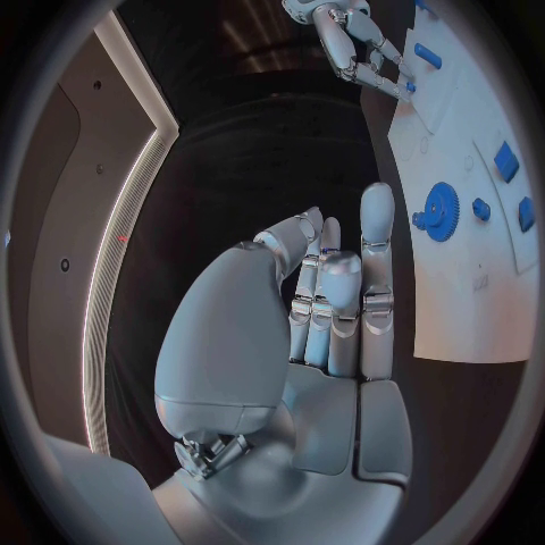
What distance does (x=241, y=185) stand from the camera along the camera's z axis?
70.4 cm

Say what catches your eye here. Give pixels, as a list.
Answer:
- palm (324, 342)

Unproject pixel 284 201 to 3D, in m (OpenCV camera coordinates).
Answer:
(0.042, -0.240, 0.623)

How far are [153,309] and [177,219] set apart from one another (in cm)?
43.2

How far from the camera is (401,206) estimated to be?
0.234 metres

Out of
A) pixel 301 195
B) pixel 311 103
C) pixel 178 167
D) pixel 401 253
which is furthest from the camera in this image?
pixel 178 167

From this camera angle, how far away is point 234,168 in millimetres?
751

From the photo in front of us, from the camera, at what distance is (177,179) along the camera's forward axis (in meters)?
0.882

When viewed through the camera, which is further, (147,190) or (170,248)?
(147,190)

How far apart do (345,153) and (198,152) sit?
978 millimetres

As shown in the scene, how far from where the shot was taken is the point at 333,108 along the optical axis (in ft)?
2.336

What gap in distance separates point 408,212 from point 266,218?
1.670ft

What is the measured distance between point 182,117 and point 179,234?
1.190 metres

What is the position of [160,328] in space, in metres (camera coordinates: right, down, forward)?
(-0.584, 0.235, 0.634)

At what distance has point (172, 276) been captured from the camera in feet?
2.248

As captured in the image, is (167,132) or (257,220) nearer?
(257,220)

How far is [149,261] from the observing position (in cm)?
76.0

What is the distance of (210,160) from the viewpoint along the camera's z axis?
83.2 centimetres
